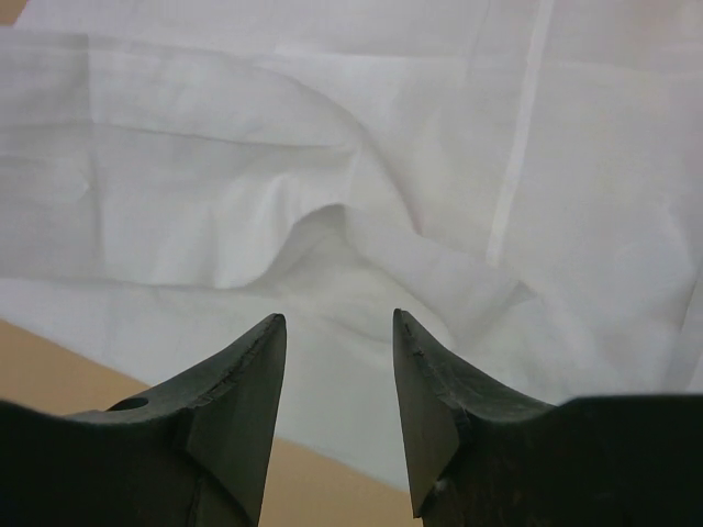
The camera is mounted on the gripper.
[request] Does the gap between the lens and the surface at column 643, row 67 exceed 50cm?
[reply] no
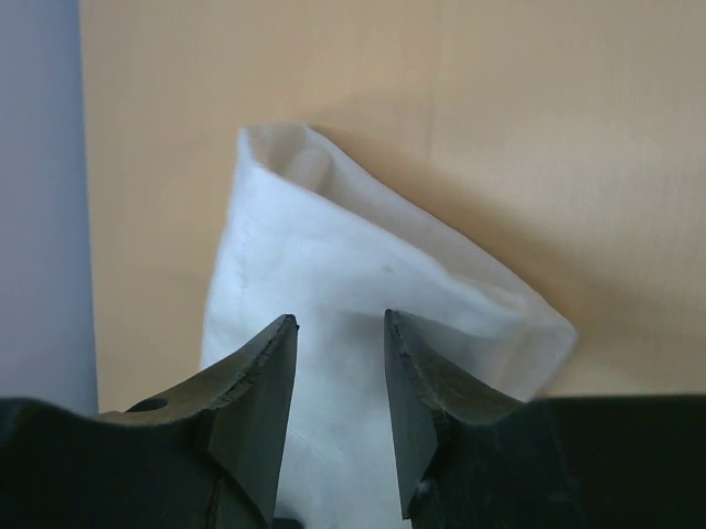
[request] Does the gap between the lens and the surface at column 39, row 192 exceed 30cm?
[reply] yes
